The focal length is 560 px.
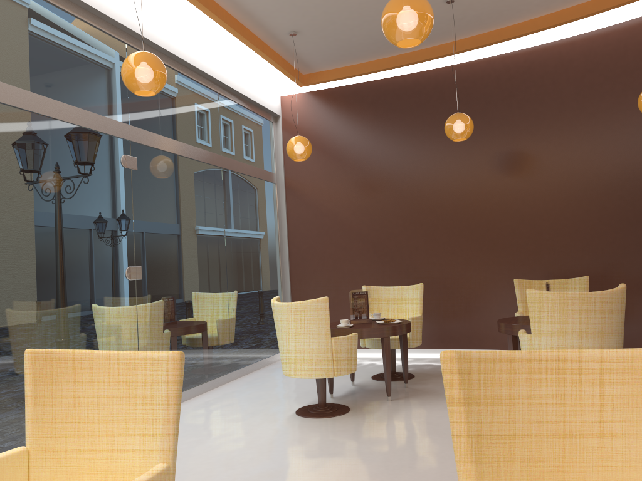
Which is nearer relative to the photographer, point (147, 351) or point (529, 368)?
point (529, 368)

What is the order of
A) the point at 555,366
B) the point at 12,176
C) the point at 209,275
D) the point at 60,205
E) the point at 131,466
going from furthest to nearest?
the point at 209,275
the point at 60,205
the point at 12,176
the point at 131,466
the point at 555,366

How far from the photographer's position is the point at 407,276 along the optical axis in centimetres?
745

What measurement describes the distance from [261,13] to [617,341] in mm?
4619

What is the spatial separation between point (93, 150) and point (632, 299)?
18.7ft

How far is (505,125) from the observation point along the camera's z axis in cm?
695

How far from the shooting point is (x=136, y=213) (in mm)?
5047

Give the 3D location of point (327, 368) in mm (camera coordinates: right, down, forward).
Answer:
(54, 1051, 4556)

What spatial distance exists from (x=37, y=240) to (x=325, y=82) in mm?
4990

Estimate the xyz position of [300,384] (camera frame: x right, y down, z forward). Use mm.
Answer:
(-220, 1563, 6015)

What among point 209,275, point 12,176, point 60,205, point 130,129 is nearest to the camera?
point 12,176

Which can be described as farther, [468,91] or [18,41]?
[468,91]

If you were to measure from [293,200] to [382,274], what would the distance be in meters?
1.69

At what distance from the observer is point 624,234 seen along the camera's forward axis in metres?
6.20

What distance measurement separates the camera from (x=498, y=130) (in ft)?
22.9

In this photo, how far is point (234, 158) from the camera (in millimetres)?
6902

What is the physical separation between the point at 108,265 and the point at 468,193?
4.51 meters

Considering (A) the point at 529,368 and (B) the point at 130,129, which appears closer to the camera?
(A) the point at 529,368

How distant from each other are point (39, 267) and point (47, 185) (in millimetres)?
609

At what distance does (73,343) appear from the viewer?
4238 millimetres

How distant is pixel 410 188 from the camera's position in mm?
7466

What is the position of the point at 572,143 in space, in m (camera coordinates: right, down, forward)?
(2.95, -1.14, 6.53)

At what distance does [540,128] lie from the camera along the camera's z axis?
22.1ft
